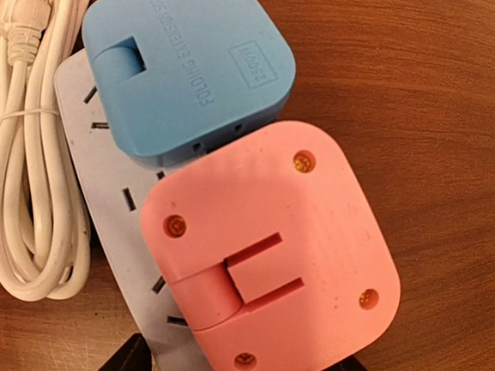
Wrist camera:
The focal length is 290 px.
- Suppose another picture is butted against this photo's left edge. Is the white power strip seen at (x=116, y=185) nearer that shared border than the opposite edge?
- Yes.
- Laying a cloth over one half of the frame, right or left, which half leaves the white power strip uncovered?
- Right.
